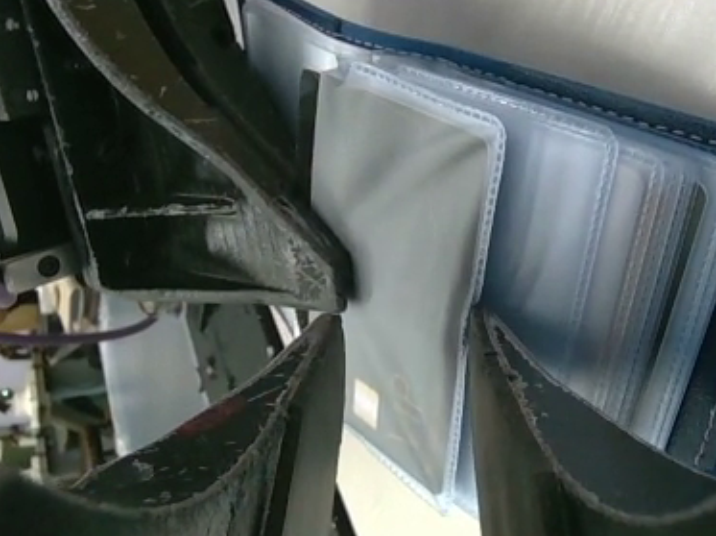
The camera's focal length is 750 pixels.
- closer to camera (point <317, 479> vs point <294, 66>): point <317, 479>
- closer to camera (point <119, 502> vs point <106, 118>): point <119, 502>
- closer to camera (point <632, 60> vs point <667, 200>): point <667, 200>
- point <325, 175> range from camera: 0.167 m
